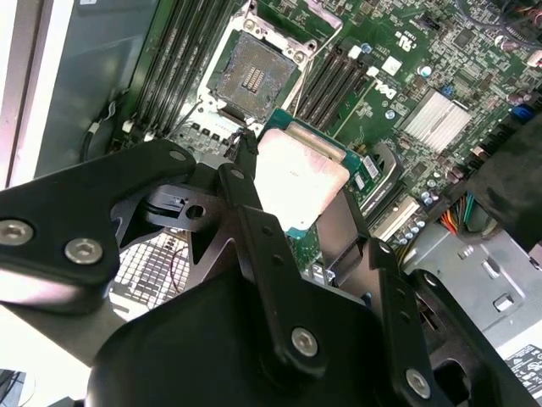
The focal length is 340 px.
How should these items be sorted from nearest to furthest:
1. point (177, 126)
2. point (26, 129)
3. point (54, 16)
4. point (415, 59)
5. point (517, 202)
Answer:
point (54, 16) → point (26, 129) → point (517, 202) → point (415, 59) → point (177, 126)

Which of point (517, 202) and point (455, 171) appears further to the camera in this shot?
point (455, 171)

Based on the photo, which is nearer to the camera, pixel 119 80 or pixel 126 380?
pixel 126 380

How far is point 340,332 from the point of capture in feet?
0.268

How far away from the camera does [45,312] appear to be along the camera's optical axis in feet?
0.201

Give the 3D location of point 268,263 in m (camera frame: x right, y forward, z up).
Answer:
(0.000, 0.079, -0.015)

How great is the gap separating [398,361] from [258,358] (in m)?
0.032

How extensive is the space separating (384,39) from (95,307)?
0.283m

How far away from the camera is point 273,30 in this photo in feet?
0.857

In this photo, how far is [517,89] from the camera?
0.940 feet

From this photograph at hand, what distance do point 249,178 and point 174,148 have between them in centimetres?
2.6

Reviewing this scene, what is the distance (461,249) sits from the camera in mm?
311

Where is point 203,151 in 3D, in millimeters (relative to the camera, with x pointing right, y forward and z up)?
(-64, 322, 47)

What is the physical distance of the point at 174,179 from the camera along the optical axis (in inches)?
3.95

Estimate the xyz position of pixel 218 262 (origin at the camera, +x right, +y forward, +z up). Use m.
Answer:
(-0.015, 0.096, -0.018)

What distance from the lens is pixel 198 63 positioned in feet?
0.913

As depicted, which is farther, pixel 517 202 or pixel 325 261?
pixel 517 202

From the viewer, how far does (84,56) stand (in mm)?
186

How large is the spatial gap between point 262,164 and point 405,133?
0.213 metres

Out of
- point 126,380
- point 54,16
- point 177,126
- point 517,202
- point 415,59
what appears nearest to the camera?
point 126,380

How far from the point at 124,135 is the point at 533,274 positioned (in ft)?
1.177

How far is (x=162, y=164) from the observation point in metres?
0.100

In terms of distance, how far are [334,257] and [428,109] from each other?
210 millimetres
